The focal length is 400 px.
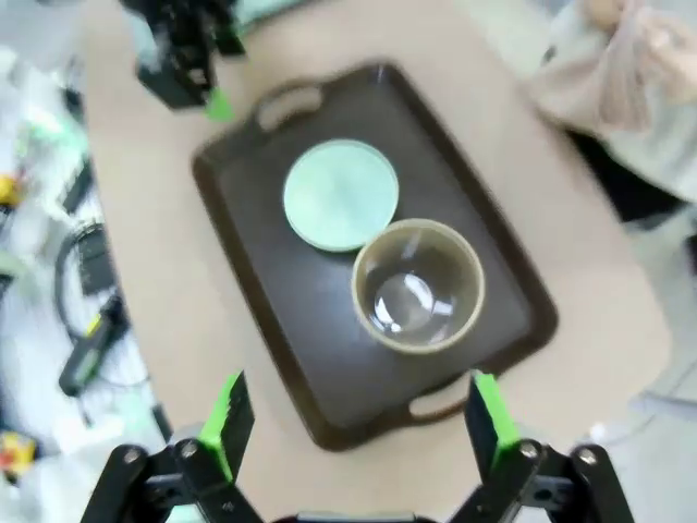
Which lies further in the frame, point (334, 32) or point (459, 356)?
point (334, 32)

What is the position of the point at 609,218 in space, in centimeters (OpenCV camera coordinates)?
(31.0, -6.3, 40.9)

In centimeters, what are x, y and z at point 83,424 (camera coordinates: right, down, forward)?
(-46.2, 26.2, 52.7)

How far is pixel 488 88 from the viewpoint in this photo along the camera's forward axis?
1.480ft

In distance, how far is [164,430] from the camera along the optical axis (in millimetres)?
534

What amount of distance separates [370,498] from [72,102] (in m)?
0.926

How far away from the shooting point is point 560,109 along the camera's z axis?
0.382 meters

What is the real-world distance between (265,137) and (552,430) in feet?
1.582

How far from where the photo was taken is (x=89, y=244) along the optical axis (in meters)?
0.606

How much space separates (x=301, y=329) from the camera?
41.7 centimetres

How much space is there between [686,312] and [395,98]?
1457mm

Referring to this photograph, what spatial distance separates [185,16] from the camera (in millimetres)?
213

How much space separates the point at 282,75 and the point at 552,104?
13.58 inches

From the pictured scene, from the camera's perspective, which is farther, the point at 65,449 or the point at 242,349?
the point at 65,449

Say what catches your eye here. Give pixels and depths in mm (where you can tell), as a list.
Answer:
- pinkish cloth (610, 61)
- bowl (341, 195): 390 mm

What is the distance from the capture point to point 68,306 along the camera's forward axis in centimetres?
60.1

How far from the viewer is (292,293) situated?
425 millimetres

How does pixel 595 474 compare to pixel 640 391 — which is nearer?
pixel 595 474
